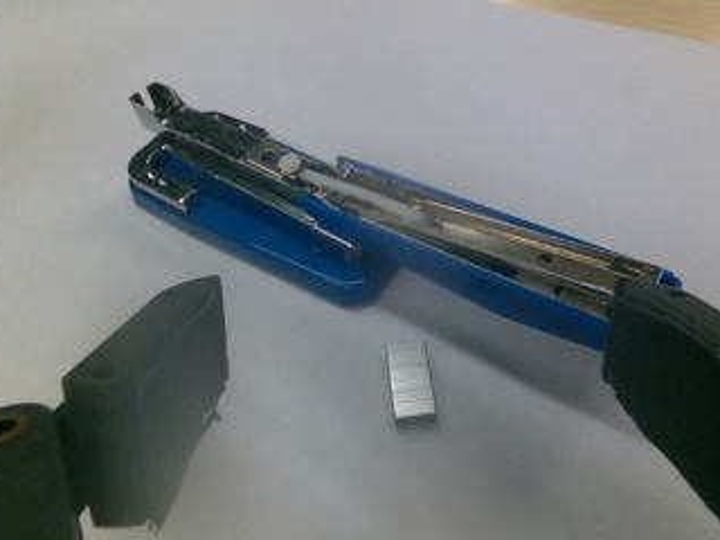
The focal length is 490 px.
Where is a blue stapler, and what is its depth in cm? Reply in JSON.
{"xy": [334, 223], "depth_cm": 16.5}
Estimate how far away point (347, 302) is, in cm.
17.1
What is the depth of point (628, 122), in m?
0.217
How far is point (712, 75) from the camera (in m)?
0.231
